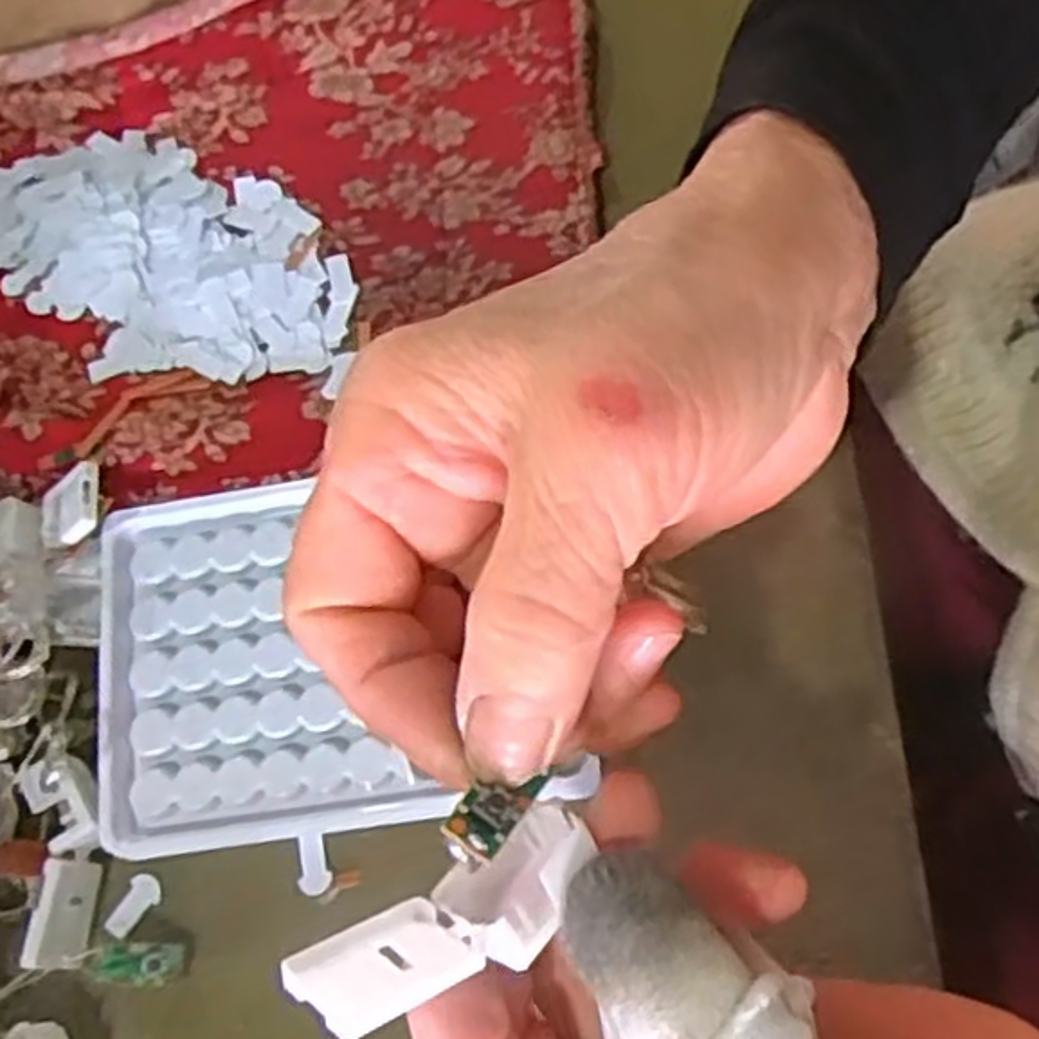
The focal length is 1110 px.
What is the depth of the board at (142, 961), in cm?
28.2
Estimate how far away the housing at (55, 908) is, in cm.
28.5
